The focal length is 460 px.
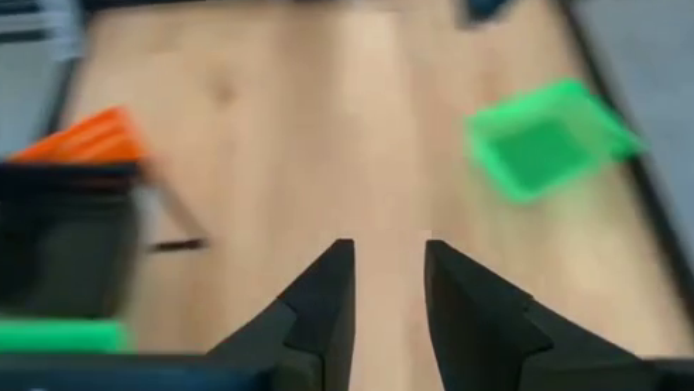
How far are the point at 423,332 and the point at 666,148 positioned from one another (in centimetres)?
165.3

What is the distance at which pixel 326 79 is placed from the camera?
2.092ft

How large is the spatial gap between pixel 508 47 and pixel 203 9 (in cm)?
47.4

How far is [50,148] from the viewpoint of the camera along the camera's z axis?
518 mm

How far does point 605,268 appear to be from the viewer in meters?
0.50

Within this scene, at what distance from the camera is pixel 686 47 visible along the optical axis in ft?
6.22

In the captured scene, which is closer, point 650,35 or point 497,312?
point 497,312

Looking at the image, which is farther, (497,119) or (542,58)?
(542,58)

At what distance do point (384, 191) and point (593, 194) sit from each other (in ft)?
0.82

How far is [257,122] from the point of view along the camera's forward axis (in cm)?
60.6

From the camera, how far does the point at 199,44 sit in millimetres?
677

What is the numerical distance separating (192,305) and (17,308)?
0.562 feet

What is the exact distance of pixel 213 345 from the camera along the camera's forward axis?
472mm

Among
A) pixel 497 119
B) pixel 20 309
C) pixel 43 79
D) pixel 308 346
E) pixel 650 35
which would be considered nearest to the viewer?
pixel 308 346

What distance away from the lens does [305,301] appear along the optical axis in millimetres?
74

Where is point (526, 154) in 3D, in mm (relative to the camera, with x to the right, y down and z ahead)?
(224, -51, 567)

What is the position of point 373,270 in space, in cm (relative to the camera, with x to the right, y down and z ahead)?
(2.9, 8.3, 50.7)

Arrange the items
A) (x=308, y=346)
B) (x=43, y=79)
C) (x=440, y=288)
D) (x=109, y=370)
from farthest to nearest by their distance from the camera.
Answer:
(x=43, y=79) > (x=440, y=288) > (x=308, y=346) > (x=109, y=370)

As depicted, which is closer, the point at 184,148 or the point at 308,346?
the point at 308,346

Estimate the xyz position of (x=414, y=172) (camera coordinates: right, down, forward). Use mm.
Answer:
(83, -28, 564)

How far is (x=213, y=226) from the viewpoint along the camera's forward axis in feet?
1.76

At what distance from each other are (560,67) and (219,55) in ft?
1.62

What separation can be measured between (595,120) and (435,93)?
201 millimetres
